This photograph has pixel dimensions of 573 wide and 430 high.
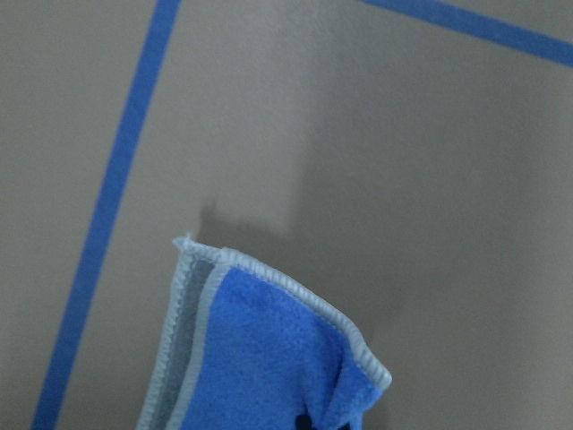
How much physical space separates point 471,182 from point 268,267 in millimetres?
98

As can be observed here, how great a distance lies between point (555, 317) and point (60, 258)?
22.0 centimetres

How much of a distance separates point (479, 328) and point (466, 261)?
30 millimetres

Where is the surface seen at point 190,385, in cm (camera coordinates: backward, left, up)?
(-17.0, 4.0, -7.1)

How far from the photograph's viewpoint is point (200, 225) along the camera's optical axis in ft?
0.595

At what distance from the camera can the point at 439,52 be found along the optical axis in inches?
7.27

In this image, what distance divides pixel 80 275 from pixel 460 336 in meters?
0.169

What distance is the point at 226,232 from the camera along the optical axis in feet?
0.596

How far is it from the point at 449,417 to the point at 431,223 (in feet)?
0.281

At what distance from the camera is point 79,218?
0.592 feet

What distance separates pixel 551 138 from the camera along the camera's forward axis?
18.5 centimetres

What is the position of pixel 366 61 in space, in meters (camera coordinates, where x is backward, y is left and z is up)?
(-0.184, -0.035, 0.068)

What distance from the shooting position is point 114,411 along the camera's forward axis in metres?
0.179

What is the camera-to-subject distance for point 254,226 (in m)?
0.182

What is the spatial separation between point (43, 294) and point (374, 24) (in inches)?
7.38

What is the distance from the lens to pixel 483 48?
185mm

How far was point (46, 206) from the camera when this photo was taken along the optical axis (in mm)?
180

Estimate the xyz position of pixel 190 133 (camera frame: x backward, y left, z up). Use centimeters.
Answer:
(-18.2, 4.3, 3.5)
